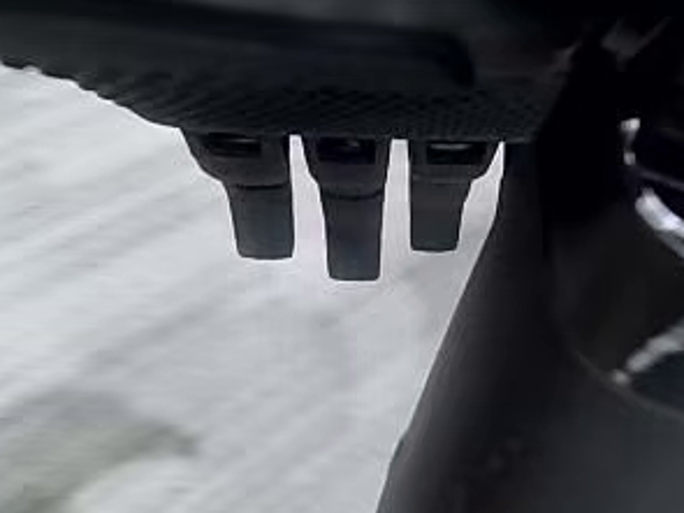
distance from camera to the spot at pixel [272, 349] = 638 millimetres.
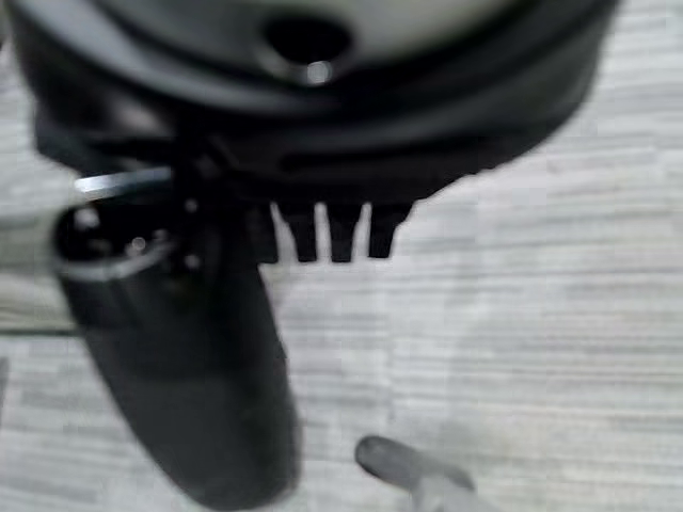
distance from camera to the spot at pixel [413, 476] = 469 millimetres.
